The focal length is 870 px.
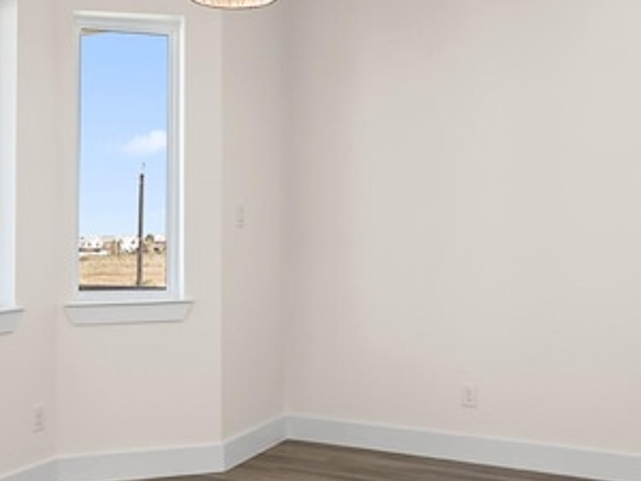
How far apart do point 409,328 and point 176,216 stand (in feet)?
4.57

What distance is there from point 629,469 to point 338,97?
7.77 ft

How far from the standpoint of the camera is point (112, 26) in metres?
4.10

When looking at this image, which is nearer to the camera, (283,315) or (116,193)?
(116,193)

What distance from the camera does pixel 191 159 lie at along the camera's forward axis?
4201mm

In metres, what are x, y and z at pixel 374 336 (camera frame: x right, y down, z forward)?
(0.29, 0.52, 4.79)

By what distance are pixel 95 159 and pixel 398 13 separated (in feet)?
5.94

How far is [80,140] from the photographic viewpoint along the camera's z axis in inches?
159

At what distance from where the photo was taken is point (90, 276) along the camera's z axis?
407cm

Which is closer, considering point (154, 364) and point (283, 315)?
point (154, 364)

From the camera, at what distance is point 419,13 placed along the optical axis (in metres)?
4.68

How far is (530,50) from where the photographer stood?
445 cm

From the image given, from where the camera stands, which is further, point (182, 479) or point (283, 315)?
point (283, 315)

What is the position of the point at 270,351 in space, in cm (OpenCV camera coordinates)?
(-28, 61, 480)

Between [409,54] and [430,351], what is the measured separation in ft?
5.17

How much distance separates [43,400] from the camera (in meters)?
3.83

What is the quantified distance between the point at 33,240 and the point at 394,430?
7.17ft

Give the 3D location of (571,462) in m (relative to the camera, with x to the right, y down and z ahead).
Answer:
(1.20, 1.07, 4.37)

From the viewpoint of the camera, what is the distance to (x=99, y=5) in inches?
156

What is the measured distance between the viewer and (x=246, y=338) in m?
4.55

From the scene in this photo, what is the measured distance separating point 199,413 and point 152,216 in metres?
1.00
